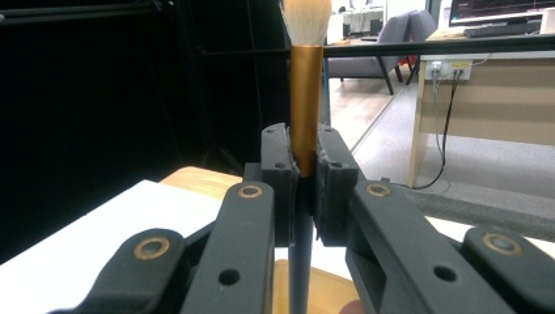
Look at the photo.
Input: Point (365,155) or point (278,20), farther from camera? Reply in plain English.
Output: My answer is point (365,155).
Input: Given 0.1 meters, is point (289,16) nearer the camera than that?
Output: Yes
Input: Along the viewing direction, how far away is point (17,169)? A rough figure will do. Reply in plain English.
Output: Close to 0.9 meters.
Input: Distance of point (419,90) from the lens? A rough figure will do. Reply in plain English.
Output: Depth: 1.4 meters.
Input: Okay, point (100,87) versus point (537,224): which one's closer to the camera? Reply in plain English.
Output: Should be point (100,87).
